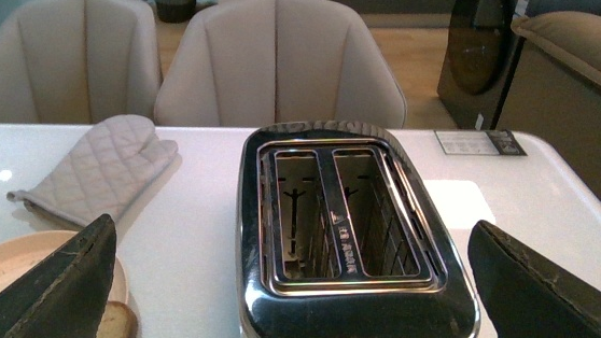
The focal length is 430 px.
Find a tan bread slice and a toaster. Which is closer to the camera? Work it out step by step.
Tan bread slice: pixel (116, 335), depth: about 38.9 cm
Toaster: pixel (355, 293), depth: about 26.8 cm
Compare the depths: 26.8 < 38.9
Closer to the camera: toaster
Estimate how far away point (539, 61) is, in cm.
148.9
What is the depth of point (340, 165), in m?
0.405
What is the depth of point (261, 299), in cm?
26.7
